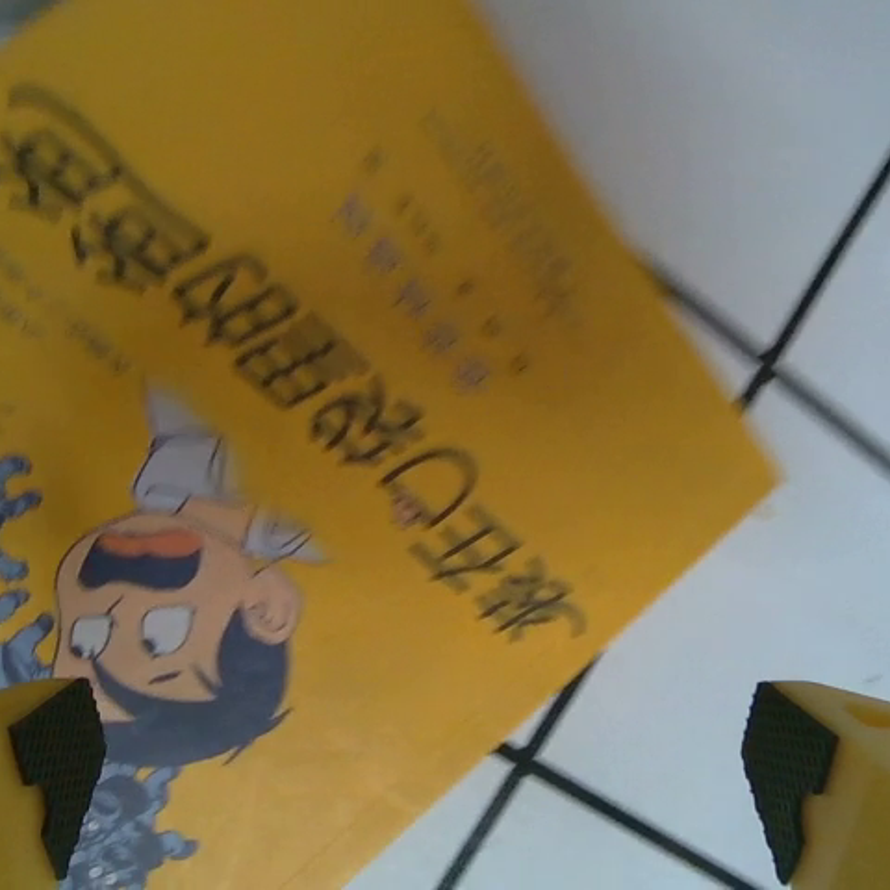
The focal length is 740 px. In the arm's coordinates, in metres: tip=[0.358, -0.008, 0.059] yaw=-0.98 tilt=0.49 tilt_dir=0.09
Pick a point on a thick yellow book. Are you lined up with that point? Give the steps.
Thick yellow book: at (264, 403)
Where the gripper would land: (367, 632)
Gap right in the image ≈ -0.018 m
Gap up in the image ≈ 0.041 m
Image right, in the arm's axes = (cos(yaw), sin(yaw)) = (cos(-0.98), sin(-0.98)) = (0.557, -0.830)
Image up, in the arm's axes = (-sin(yaw), cos(yaw)) = (0.830, 0.557)
Move = gap right × image right + gap up × image up = -0.018 × (0.557, -0.830) + 0.041 × (0.830, 0.557) = (0.024, 0.038) m
Target = tip + move = (0.358, -0.008) + (0.024, 0.038) = (0.382, 0.030) m
Length of the move = √(0.024² + 0.038²) = 0.045 m
Lined up (within 0.02 m)? 0.045 ≥ 0.02, so no
